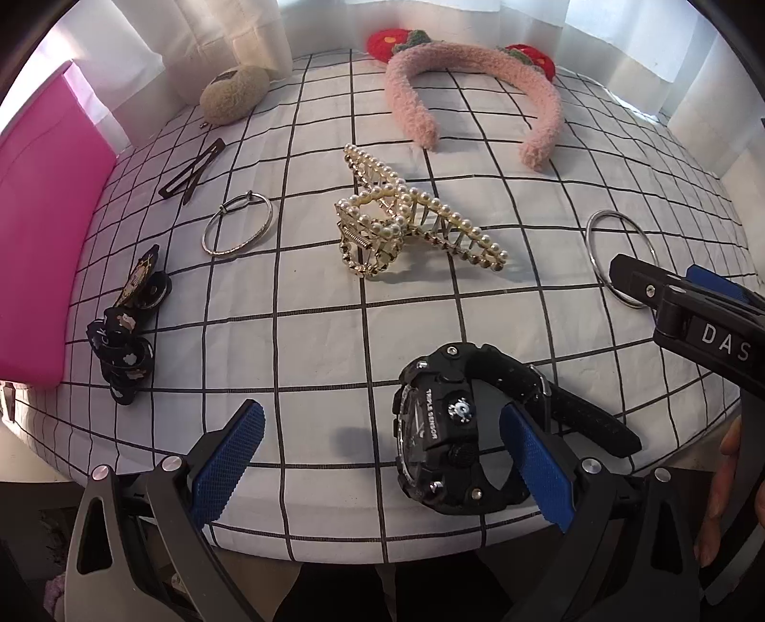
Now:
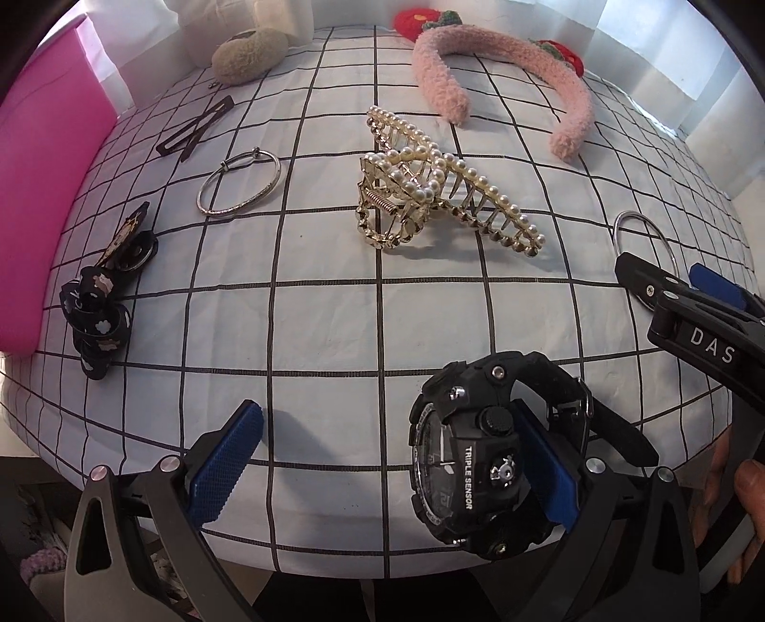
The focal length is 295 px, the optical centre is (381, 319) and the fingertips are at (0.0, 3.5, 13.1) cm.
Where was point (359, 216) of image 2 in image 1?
[342, 250]
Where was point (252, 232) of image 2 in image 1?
[252, 271]
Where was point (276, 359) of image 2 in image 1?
[281, 378]
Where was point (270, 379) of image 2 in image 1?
[277, 395]
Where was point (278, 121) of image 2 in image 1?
[266, 162]
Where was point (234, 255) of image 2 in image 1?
[239, 292]
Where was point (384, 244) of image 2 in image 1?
[364, 273]
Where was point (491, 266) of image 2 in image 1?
[462, 283]
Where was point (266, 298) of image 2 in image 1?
[270, 327]
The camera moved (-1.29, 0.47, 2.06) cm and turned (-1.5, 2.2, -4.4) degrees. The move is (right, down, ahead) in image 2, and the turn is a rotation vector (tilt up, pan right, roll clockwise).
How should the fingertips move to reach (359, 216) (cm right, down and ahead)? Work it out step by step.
Match in image 1: (342, 250)
Lens distortion: small
Without the rotation = (342, 250) rotated by (1.5, -2.2, 4.4) degrees = (336, 238)
Shift in x = 336 − 359 = -23 px
Pixels from centre = 336 − 381 = -45 px
Depth = (focal length × move right − pixels from centre × move ahead) ÷ shift = (295 × (-1.29) − (-45) × 2.06) ÷ (-23) = (-380.55 − (-92.7)) ÷ (-23) = -287.85 ÷ (-23) = 12.5 cm
Right of the camera ≈ -1.0 cm
Down from the camera ≈ -4.5 cm
From the fingertips = (right, down, depth) − fingertips = (-1.0, -4.5, 12.5) − (0.0, 3.5, 13.1) = (-1.0, -8.0, -0.6) cm
Between the fingers? no
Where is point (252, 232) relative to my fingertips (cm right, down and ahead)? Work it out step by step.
Match in image 1: (252, 271)
Lens distortion: too large to triangulate
Depth by eye ≈ 13.1 cm
Right of the camera ≈ -6.3 cm
Down from the camera ≈ -4.3 cm
From the fingertips = (right, down, depth) − fingertips = (-6.3, -4.3, 13.1) − (0.0, 3.5, 13.1) = (-6.3, -7.8, 0.0) cm
Between the fingers? no
